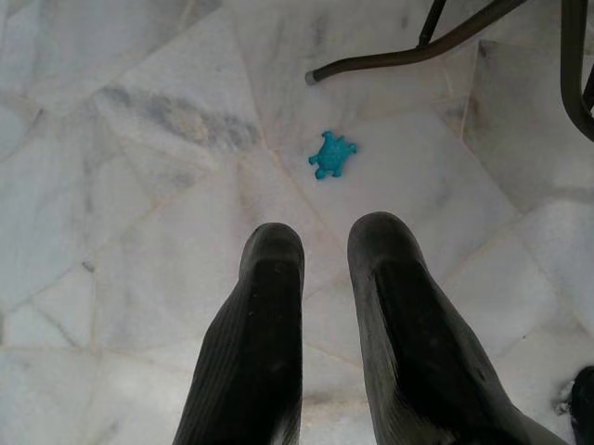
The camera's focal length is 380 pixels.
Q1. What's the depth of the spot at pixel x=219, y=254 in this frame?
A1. ~67.3 cm

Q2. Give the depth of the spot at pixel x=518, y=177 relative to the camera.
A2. ~61.2 cm

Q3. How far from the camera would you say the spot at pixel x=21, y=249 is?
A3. ~75.5 cm

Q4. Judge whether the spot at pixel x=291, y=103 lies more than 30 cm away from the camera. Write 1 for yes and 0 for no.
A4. 1

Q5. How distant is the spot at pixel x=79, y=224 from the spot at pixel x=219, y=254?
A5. ~30.2 cm

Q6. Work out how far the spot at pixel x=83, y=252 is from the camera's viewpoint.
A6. ~72.5 cm

